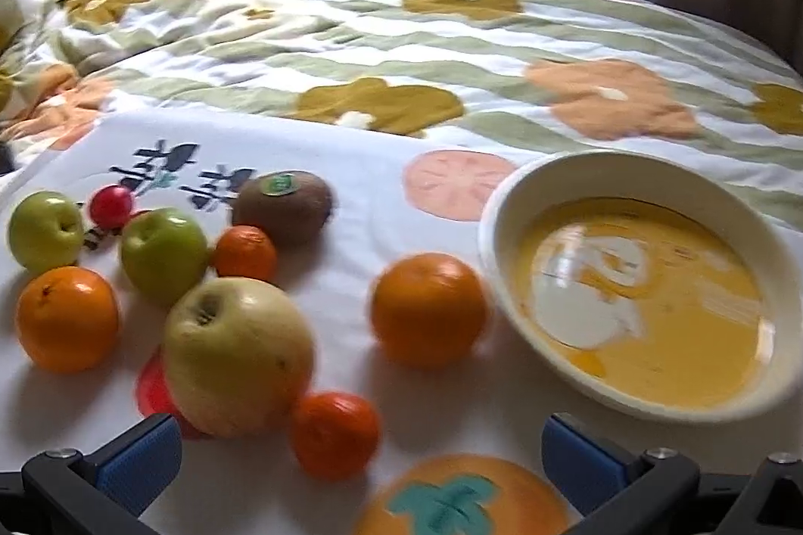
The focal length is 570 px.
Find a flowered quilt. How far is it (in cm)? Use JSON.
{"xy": [444, 57], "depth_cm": 88.6}
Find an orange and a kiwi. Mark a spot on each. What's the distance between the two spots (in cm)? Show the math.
Orange: pixel (427, 303), depth ≈ 25.0 cm
Kiwi: pixel (284, 203), depth ≈ 32.0 cm
Difference across the image ≈ 9.1 cm
Depth difference = 32.0 - 25.0 = 7.0 cm
Distance = sqrt(difference across the image^2 + depth difference^2) = sqrt(9.1^2 + 7.0^2) = 11.5 cm
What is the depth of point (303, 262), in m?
0.332
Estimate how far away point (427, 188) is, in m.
0.372
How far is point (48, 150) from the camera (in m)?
0.431
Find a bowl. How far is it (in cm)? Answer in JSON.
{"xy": [558, 180], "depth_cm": 33.2}
